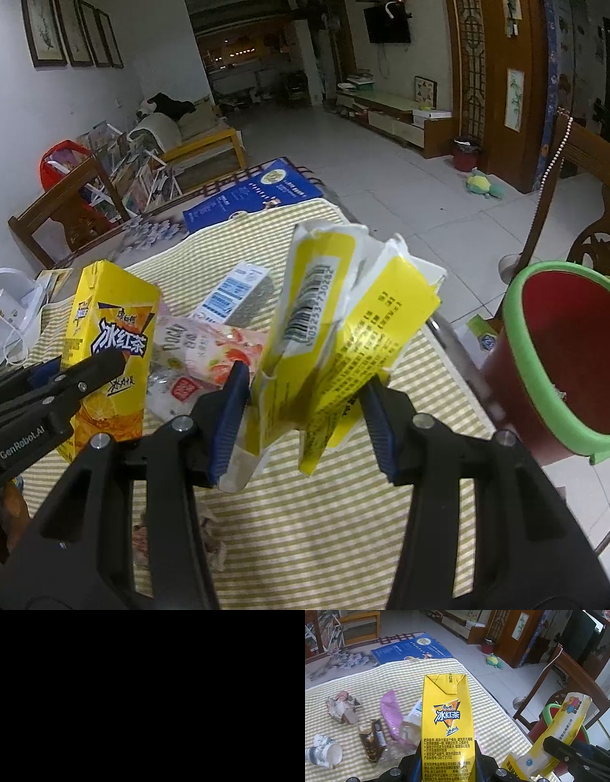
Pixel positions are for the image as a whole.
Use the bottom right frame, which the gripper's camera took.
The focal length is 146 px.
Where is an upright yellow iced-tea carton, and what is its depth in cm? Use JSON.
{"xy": [448, 751], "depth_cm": 9.6}
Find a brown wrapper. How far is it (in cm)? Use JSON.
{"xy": [372, 741], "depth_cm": 24.2}
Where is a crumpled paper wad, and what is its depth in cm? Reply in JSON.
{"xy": [342, 709], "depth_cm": 23.8}
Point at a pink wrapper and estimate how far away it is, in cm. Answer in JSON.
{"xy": [392, 715], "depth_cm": 24.4}
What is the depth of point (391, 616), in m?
2.868
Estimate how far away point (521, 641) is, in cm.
191.6
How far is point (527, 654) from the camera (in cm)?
217.8
